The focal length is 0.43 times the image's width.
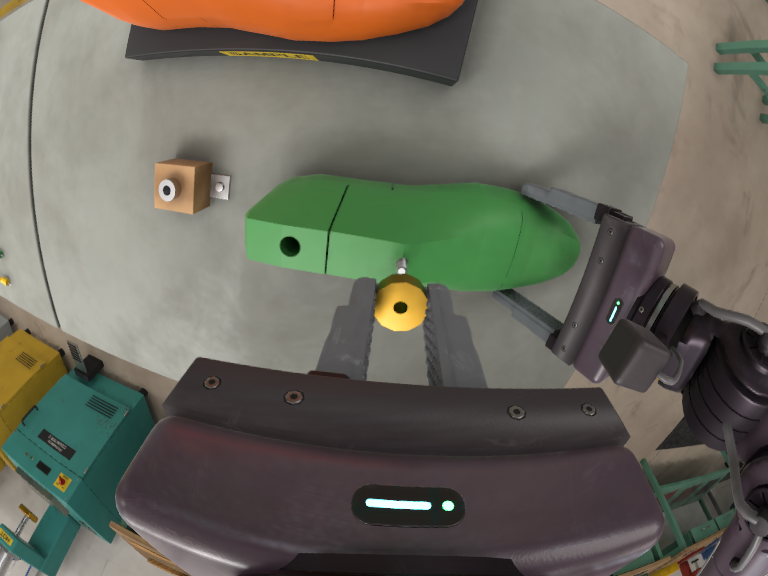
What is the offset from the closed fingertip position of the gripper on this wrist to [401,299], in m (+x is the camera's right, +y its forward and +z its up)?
(0.000, -0.013, 0.000)

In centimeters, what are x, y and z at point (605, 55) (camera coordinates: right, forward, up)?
(20.4, 20.5, 21.4)

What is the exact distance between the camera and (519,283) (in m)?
0.272

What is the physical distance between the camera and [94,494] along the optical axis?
99.7 centimetres

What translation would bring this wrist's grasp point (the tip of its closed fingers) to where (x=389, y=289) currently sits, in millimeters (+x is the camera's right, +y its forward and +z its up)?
(-6, -15, 4)

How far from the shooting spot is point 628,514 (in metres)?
0.040

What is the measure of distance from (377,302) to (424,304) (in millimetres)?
21

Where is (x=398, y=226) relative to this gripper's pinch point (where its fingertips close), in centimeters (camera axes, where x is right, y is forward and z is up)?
(0.1, 4.3, 4.4)

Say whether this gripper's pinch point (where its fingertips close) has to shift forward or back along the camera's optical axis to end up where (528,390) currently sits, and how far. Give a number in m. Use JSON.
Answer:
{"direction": "back", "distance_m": 0.088}

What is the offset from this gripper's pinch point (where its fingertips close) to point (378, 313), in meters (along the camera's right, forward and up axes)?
(-0.011, -0.010, -0.007)

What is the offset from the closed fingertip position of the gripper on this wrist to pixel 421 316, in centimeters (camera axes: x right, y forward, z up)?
(0.9, -1.0, -0.8)

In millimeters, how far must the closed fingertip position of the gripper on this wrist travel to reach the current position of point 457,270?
82

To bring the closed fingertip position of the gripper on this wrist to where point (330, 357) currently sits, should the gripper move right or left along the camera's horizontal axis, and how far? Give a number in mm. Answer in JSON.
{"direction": "left", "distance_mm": 25}

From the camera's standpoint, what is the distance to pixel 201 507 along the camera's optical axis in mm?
41

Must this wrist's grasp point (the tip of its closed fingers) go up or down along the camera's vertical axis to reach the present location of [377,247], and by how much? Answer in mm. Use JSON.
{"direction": "up", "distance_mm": 29}

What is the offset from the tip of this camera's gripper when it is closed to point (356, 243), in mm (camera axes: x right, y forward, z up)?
(-24, 32, 32)

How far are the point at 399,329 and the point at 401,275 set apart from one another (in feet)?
0.085

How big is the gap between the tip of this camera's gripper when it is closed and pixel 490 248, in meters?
0.108

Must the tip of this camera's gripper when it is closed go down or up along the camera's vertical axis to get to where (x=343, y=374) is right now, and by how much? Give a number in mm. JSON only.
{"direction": "down", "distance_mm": 19}

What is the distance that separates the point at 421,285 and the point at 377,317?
25 millimetres
